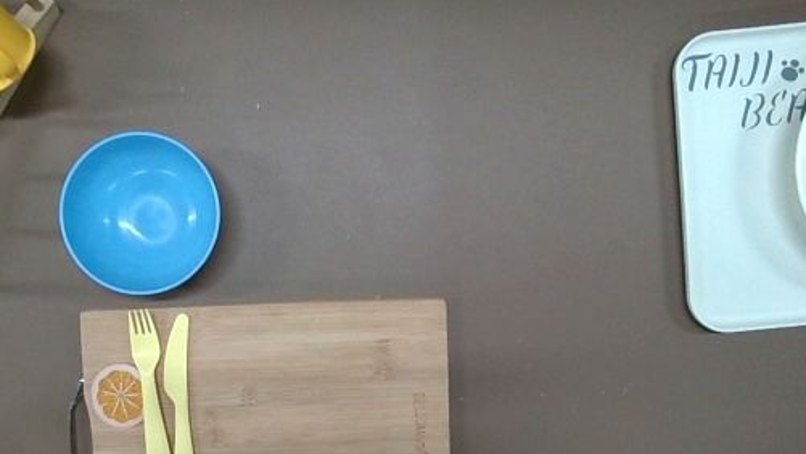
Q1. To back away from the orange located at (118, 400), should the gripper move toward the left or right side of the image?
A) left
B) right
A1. B

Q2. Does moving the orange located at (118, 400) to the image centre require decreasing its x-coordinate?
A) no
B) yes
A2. A

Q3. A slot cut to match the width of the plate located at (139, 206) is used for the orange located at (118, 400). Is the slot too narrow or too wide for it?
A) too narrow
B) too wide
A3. B

